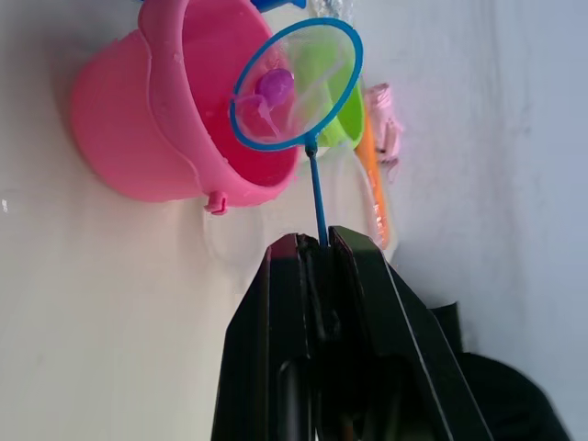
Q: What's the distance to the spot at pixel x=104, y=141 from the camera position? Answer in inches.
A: 7.4
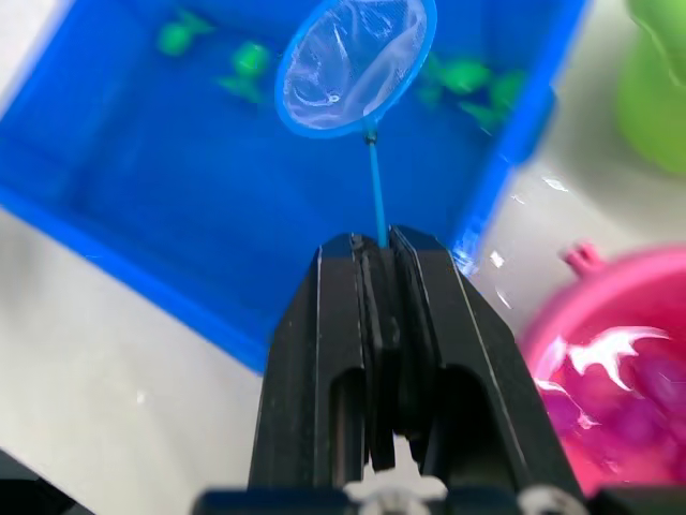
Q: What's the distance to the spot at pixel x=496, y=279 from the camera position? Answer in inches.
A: 8.3
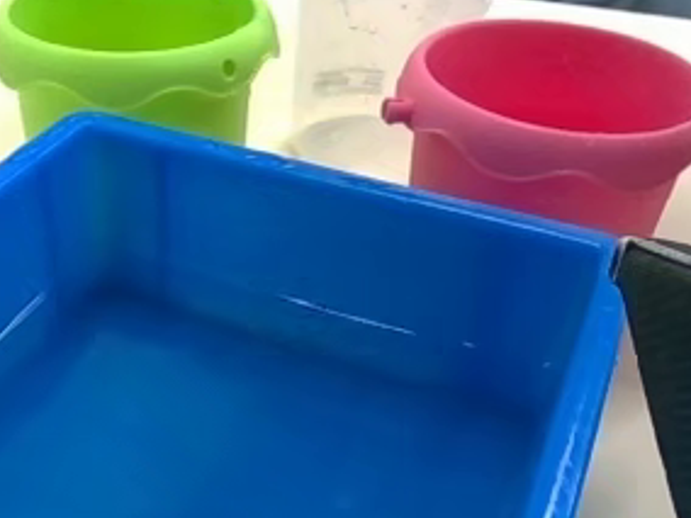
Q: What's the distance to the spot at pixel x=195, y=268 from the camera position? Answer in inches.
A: 14.0
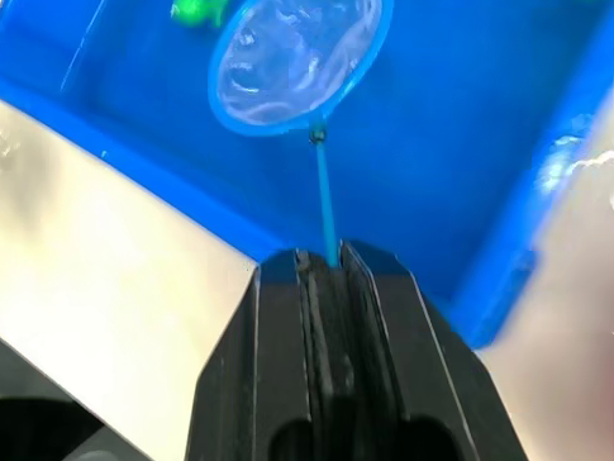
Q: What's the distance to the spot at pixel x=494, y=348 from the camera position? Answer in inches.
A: 7.5
